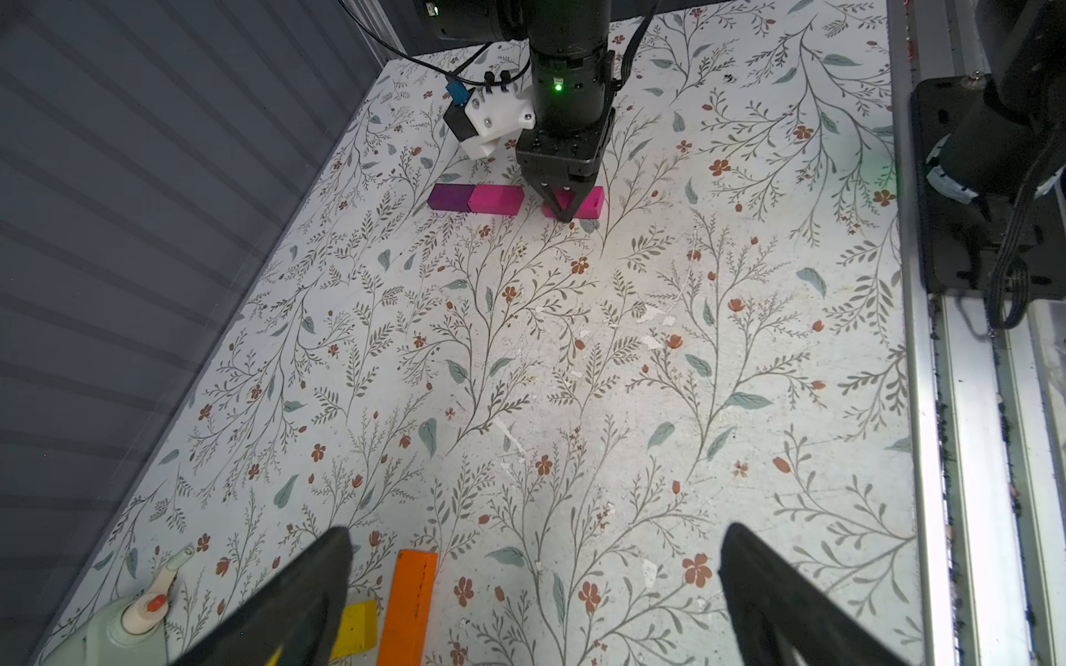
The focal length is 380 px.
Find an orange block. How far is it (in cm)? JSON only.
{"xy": [416, 565], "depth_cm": 28.6}
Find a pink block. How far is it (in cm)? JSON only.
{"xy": [497, 200], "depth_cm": 41.8}
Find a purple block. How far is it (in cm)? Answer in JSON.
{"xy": [449, 197], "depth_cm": 44.3}
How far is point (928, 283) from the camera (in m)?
0.267
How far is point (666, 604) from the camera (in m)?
0.242
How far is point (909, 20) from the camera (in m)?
0.365
